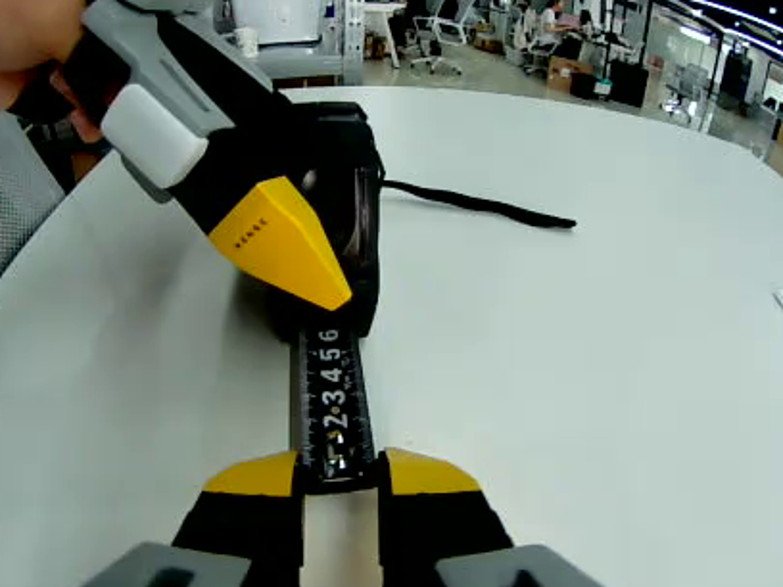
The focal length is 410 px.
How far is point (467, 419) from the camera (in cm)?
14.1
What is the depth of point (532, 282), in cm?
20.3
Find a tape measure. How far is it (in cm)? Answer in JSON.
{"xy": [336, 453], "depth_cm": 11.7}
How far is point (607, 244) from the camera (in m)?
0.233
